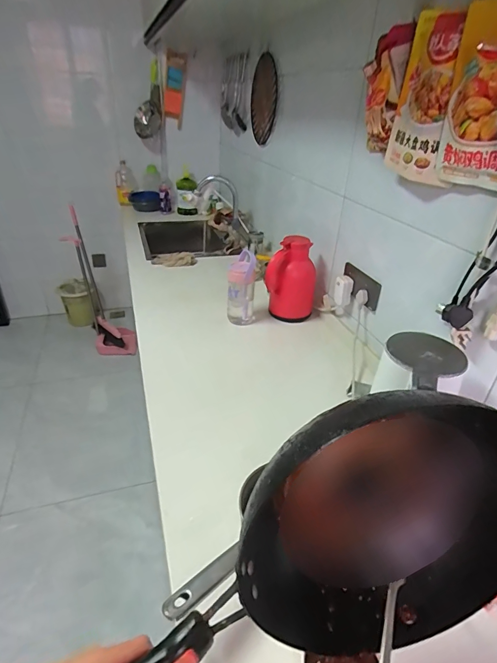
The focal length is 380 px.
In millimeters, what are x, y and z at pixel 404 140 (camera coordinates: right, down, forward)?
(308, -379, 754)

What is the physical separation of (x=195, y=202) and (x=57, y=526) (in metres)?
1.410

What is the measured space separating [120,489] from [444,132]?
1579 millimetres

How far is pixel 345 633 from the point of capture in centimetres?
41.4

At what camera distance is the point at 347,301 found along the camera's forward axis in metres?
1.107

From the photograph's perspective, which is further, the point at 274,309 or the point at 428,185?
the point at 274,309

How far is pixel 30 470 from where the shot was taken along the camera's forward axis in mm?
1633

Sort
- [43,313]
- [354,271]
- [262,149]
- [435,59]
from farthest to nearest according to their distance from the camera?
[43,313] → [262,149] → [354,271] → [435,59]

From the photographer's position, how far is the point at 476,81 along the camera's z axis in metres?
0.584

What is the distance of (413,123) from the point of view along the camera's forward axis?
2.372ft

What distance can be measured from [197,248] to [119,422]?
1.064 metres

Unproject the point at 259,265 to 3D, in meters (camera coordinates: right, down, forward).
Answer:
(0.044, -0.255, 1.467)

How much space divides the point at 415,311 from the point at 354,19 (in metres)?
0.933

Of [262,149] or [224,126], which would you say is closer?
[262,149]

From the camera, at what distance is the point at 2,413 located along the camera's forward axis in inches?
75.02

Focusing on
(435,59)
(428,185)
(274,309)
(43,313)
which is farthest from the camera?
(43,313)

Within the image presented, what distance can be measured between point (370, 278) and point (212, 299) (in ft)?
1.767

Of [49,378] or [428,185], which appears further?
[49,378]

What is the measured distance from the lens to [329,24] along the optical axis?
1.186 m

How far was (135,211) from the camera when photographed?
229.3 cm

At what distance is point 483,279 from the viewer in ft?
2.112

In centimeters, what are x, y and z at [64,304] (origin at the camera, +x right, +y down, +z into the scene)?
(-119.6, -17.5, 250.5)

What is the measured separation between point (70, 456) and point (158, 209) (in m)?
1.416
